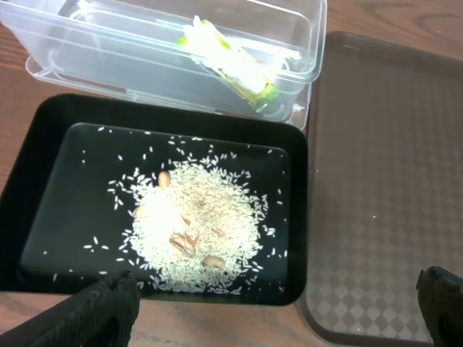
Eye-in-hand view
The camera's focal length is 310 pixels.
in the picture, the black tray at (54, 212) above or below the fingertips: Above.
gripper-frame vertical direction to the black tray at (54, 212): Down.
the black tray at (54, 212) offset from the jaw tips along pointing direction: 0.183 metres.
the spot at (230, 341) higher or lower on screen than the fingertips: Lower.
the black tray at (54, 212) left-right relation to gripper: Left.
